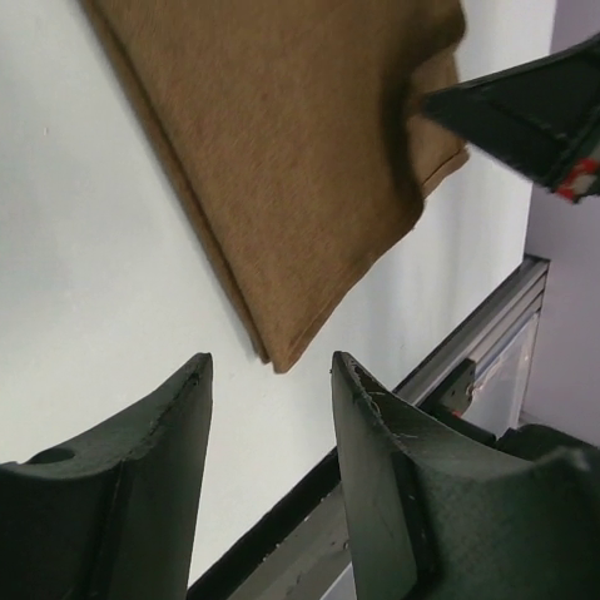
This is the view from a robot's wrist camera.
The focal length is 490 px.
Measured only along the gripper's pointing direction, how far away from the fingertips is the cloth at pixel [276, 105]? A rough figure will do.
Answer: about 15 cm
